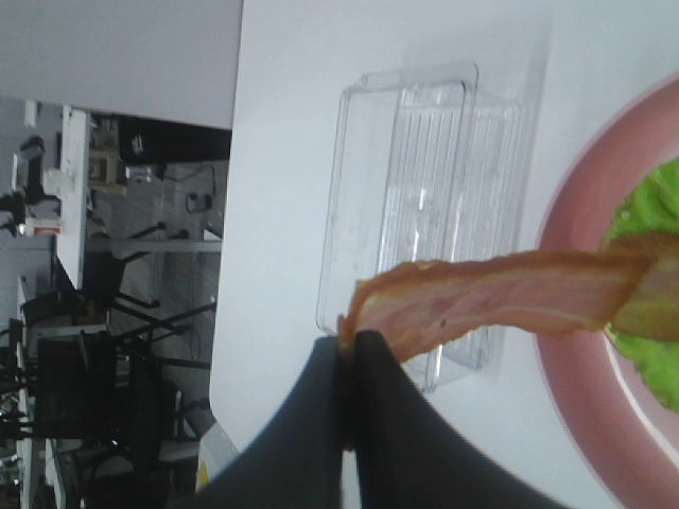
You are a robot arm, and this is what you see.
Point (191, 414) or point (248, 260): which one is farther away from the camera? Point (191, 414).
Say the depth of point (237, 372). Roughly is fine. I'd estimate 697 millimeters.
depth check: point (592, 481) beyond point (285, 20)? Yes or no? No.
